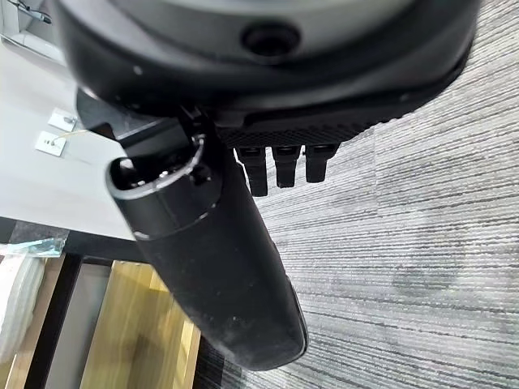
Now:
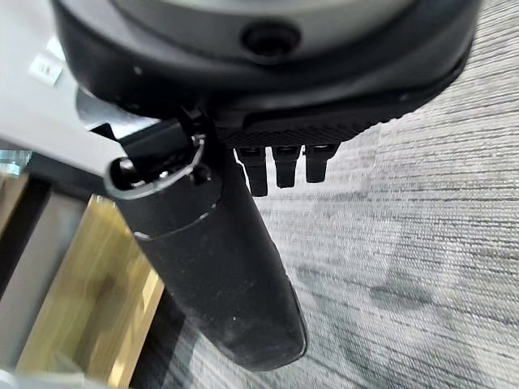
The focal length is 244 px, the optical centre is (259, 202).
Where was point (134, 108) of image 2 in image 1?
on the gripper
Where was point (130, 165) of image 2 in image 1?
on the gripper
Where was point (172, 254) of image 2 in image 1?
on the gripper
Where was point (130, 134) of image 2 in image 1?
on the gripper
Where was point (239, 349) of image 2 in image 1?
on the gripper
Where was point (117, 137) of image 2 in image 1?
on the gripper
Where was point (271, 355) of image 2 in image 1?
on the gripper
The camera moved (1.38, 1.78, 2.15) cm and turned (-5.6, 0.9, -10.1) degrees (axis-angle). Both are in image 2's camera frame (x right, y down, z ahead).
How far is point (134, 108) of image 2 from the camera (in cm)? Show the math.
Same point in image 1: it moves with the camera, so can't triangulate
Depth ≈ 5.5 cm
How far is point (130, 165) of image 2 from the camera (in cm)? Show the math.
Same point in image 1: it moves with the camera, so can't triangulate
Depth ≈ 6.0 cm
